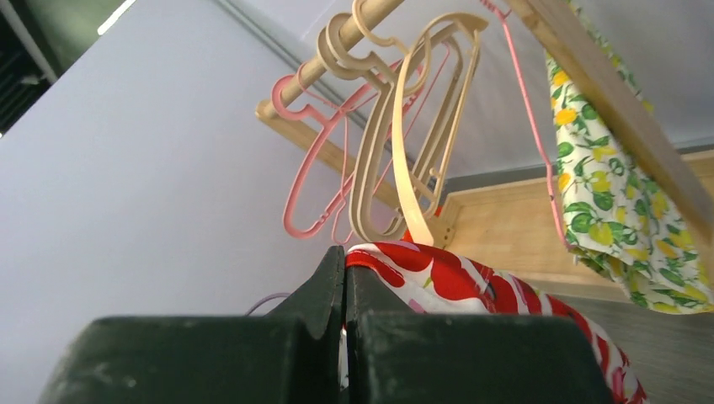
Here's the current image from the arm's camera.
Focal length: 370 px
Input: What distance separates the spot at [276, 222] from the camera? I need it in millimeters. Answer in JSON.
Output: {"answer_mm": 943}
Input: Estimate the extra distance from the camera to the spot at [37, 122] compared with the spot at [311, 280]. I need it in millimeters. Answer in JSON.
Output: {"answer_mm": 603}
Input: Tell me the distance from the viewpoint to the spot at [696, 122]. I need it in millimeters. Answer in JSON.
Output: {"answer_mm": 607}
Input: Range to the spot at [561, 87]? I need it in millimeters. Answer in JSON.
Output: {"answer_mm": 380}
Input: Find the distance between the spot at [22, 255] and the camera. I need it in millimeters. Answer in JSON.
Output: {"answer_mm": 680}
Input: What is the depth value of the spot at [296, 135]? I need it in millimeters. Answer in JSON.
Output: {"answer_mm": 685}
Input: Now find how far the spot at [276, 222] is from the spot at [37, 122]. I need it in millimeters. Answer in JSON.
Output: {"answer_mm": 525}
